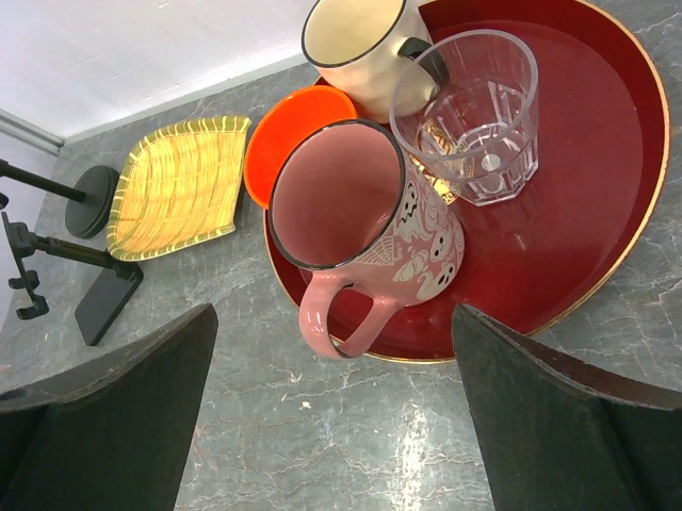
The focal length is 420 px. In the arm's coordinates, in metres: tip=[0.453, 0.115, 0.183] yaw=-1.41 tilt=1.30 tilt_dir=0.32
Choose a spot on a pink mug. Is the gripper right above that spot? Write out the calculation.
Pink mug: at (356, 217)
Spot straight below the gripper: (447, 361)
Error right in the picture: about -0.045 m
Error up in the picture: about 0.098 m
Picture right, in the arm's axes = (cos(yaw), sin(yaw)) = (cos(-1.41), sin(-1.41)) = (0.160, -0.987)
Picture up, in the arm's axes = (-sin(yaw), cos(yaw)) = (0.987, 0.160)
Move = error right * picture right + error up * picture up = -0.045 * (0.160, -0.987) + 0.098 * (0.987, 0.160) = (0.090, 0.060) m
New position = tip + move = (0.453, 0.115) + (0.090, 0.060) = (0.543, 0.175) m
Distance to move = sqrt(0.090^2 + 0.060^2) = 0.108 m
Lined up (within 0.02 m)? 0.108 >= 0.02, so no
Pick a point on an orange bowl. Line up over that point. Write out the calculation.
Orange bowl: at (313, 106)
Spot straight below the gripper: (447, 361)
Error right in the picture: about -0.080 m
Error up in the picture: about 0.211 m
Picture right, in the arm's axes = (cos(yaw), sin(yaw)) = (cos(-1.41), sin(-1.41)) = (0.160, -0.987)
Picture up, in the arm's axes = (-sin(yaw), cos(yaw)) = (0.987, 0.160)
Move = error right * picture right + error up * picture up = -0.080 * (0.160, -0.987) + 0.211 * (0.987, 0.160) = (0.195, 0.113) m
New position = tip + move = (0.453, 0.115) + (0.195, 0.113) = (0.648, 0.228) m
Distance to move = sqrt(0.195^2 + 0.113^2) = 0.225 m
Lined up to begin with (within 0.02 m)? 0.225 >= 0.02, so no
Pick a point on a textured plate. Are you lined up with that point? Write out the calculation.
Textured plate: at (174, 204)
Spot straight below the gripper: (447, 361)
Error right in the picture: about -0.314 m
Error up in the picture: about 0.209 m
Picture right, in the arm's axes = (cos(yaw), sin(yaw)) = (cos(-1.41), sin(-1.41)) = (0.160, -0.987)
Picture up, in the arm's axes = (-sin(yaw), cos(yaw)) = (0.987, 0.160)
Move = error right * picture right + error up * picture up = -0.314 * (0.160, -0.987) + 0.209 * (0.987, 0.160) = (0.156, 0.343) m
New position = tip + move = (0.453, 0.115) + (0.156, 0.343) = (0.609, 0.458) m
Distance to move = sqrt(0.156^2 + 0.343^2) = 0.377 m
Lined up (within 0.02 m)? 0.377 >= 0.02, so no
